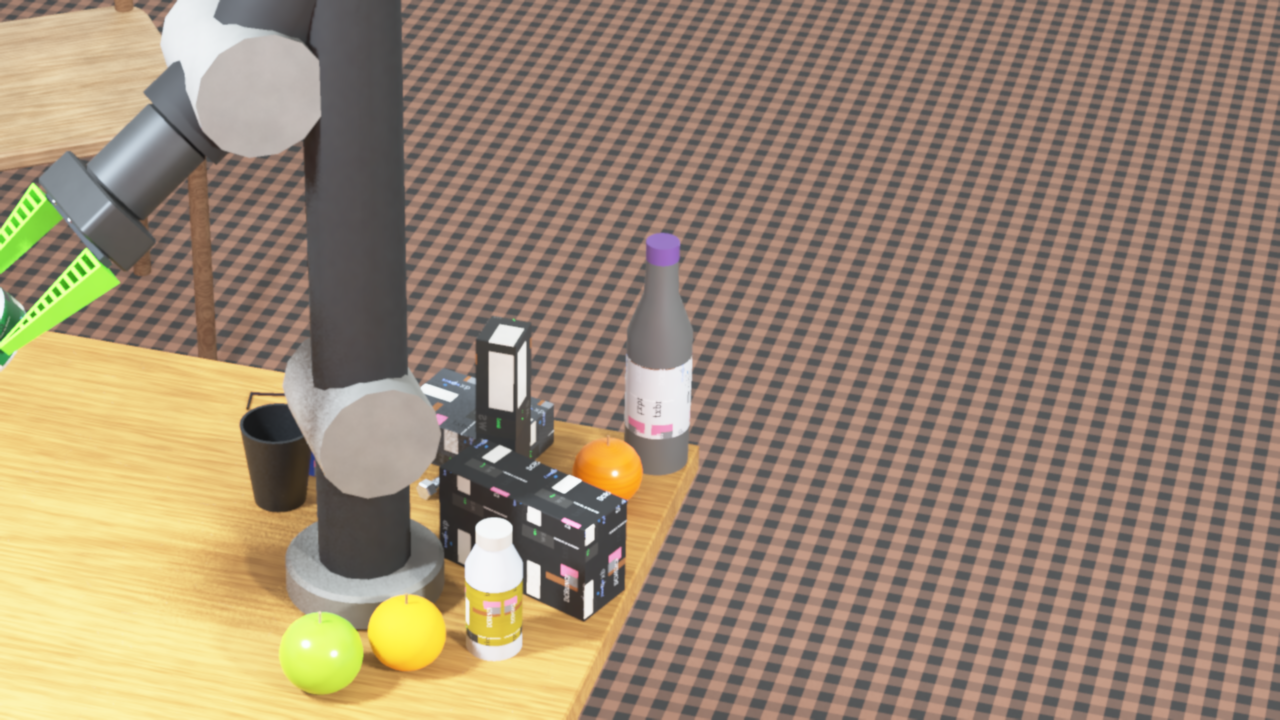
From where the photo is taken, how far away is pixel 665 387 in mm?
2754

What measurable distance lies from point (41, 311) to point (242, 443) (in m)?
0.511

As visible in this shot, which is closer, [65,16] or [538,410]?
[538,410]

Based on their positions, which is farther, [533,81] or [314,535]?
[533,81]

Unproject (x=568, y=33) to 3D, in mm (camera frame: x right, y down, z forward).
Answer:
(-132, -604, 5621)

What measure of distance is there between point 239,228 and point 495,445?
237.6 cm

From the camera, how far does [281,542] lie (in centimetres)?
269.8

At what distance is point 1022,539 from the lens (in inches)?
167.86

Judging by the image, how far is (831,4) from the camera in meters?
5.758

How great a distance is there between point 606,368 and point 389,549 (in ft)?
6.719

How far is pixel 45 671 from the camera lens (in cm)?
253.1

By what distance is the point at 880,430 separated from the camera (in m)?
4.494

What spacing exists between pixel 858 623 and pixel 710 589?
210 mm

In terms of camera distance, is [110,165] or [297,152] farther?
[297,152]

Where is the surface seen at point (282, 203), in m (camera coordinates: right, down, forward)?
(-0.593, -0.260, 5.039)

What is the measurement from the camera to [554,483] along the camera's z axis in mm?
2617

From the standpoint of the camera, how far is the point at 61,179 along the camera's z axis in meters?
2.378
